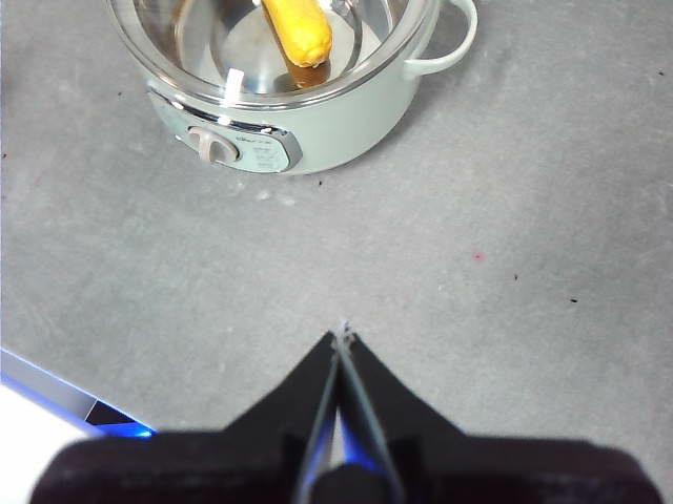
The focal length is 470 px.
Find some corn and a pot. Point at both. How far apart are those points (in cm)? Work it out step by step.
Corn: pixel (300, 30), depth: about 36.4 cm
Pot: pixel (304, 127), depth: about 33.2 cm
Difference across the image: about 8.2 cm
Depth difference = 36.4 - 33.2 = 3.2 cm
Distance = sqrt(difference across the image^2 + depth difference^2) = sqrt(8.2^2 + 3.2^2) = 8.8 cm
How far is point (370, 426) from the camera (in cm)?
8.4
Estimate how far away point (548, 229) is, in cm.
42.6
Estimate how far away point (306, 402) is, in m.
0.088
